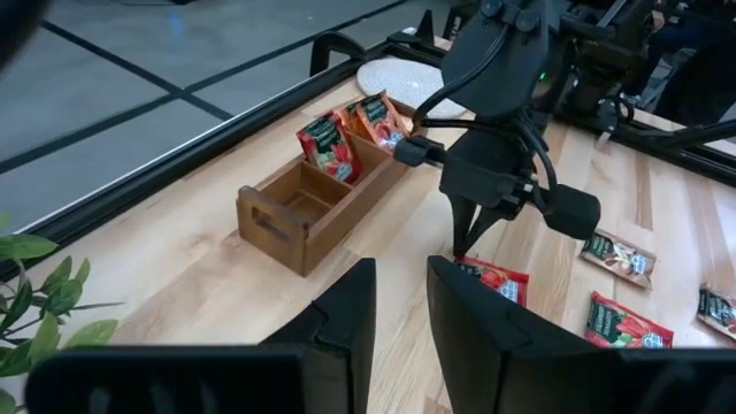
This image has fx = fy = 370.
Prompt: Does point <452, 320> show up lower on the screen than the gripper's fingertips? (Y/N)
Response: Y

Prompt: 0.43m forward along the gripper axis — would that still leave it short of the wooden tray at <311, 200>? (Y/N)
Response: N

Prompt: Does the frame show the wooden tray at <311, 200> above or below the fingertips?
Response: Above

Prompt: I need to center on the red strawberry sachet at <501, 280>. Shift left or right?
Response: Right

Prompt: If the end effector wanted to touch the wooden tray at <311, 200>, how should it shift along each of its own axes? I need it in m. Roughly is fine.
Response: 0.07m to the left, 0.07m down, 0.27m forward

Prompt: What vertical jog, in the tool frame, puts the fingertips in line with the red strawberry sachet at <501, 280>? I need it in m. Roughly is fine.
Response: 0.13m down

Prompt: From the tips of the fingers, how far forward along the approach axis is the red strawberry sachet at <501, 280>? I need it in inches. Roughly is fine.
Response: 9in

